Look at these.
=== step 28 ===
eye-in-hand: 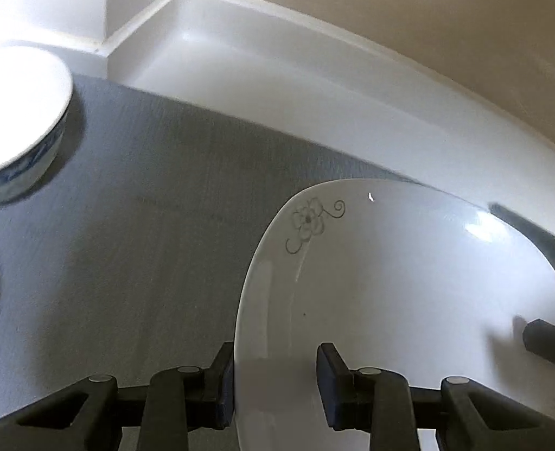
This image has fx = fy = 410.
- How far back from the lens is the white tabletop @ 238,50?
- 38.0 cm
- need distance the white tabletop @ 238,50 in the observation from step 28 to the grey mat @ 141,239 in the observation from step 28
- 23.7 cm
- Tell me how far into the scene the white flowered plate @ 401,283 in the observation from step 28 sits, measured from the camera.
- 19.7 cm
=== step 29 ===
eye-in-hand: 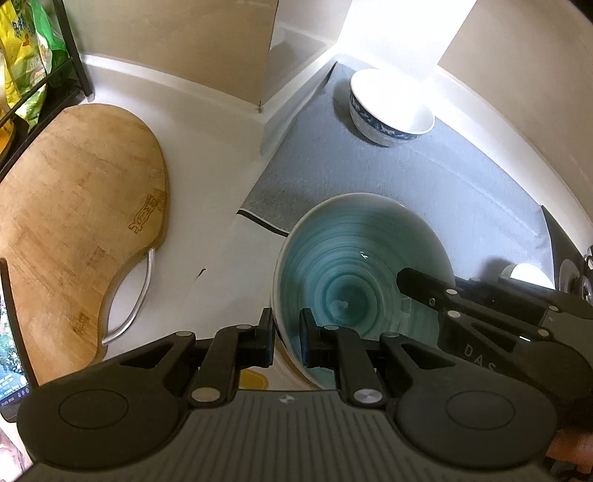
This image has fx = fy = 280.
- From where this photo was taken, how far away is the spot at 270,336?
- 10.5 cm
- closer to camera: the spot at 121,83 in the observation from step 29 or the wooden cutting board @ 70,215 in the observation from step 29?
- the wooden cutting board @ 70,215 in the observation from step 29
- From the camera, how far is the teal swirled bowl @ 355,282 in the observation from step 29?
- 19.2 cm
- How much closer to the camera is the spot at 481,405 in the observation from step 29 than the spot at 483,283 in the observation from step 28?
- 16.1 cm
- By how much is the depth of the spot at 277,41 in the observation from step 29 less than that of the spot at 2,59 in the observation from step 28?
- 3.0 cm
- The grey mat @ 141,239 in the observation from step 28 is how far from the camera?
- 23.9 cm
